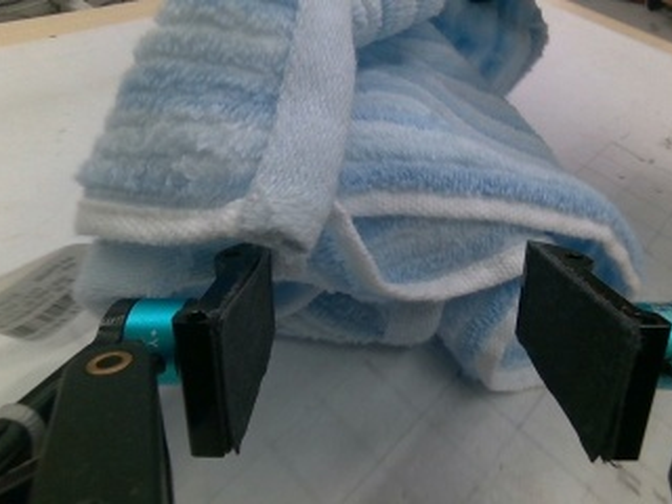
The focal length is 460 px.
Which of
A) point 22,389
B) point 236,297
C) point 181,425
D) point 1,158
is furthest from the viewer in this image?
point 1,158

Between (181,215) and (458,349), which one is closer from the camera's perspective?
(181,215)

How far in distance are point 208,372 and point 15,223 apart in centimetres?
14.1

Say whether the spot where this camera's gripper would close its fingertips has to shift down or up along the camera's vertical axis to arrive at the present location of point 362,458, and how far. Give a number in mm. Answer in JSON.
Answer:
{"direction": "down", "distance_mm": 51}

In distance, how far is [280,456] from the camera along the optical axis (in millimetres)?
122

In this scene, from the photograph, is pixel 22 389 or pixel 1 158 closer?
pixel 22 389

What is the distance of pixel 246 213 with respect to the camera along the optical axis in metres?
0.09

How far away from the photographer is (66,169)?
191mm

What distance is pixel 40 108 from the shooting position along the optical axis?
21.7 centimetres

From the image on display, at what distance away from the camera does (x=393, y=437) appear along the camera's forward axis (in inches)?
5.10

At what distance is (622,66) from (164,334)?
0.41m

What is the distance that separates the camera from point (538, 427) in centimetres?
13.7

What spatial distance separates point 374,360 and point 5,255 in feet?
0.43

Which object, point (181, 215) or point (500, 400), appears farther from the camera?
point (500, 400)

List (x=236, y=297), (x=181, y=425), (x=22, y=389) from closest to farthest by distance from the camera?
(x=236, y=297)
(x=181, y=425)
(x=22, y=389)

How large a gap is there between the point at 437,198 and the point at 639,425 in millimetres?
68

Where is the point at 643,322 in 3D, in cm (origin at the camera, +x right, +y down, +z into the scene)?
(4.6, 1.1, 6.6)

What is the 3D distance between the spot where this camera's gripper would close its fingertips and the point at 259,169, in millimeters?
41

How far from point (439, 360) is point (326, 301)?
4.3 cm

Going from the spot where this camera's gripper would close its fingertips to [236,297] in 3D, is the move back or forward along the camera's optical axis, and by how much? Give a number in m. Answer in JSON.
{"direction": "back", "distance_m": 0.036}

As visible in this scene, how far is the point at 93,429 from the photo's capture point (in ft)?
0.18

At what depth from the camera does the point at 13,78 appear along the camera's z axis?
0.23 meters

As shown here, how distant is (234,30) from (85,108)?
15.7cm

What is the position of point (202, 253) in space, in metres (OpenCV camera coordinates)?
(-0.028, 0.000, 0.098)

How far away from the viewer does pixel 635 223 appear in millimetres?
214

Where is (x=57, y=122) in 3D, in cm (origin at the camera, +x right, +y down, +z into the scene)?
(-12.7, -5.9, 21.1)

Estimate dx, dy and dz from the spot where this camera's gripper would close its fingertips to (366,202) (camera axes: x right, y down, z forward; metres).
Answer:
(-0.007, -0.019, 0.005)
